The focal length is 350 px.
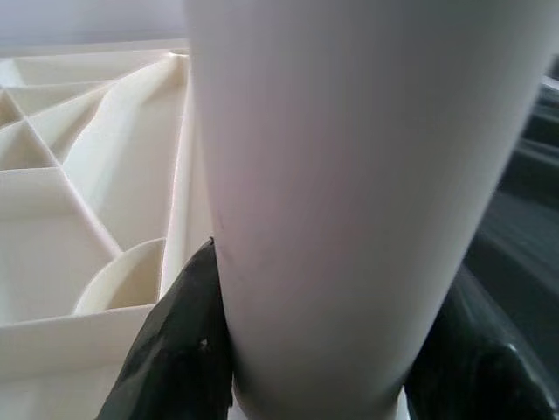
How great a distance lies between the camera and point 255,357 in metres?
0.061

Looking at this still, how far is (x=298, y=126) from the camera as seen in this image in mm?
50

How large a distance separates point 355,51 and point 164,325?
0.050 meters

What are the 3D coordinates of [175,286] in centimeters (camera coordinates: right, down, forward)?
(-1.9, 1.5, 6.5)

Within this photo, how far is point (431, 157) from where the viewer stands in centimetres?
5.0

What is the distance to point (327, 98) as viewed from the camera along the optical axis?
47mm

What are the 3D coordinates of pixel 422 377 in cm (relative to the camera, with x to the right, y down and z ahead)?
(2.5, 3.0, 6.1)

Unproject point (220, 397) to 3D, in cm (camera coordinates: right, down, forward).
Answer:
(-1.0, 3.3, 6.0)

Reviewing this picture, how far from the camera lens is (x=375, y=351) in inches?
2.17

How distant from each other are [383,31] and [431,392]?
0.056 meters

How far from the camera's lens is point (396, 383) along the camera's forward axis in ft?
0.203

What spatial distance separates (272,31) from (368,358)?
1.95 inches

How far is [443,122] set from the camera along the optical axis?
0.048 metres

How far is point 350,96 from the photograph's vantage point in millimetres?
47

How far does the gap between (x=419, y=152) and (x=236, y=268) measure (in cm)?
3.2

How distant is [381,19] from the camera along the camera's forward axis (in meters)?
0.042

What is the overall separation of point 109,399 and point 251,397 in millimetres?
25
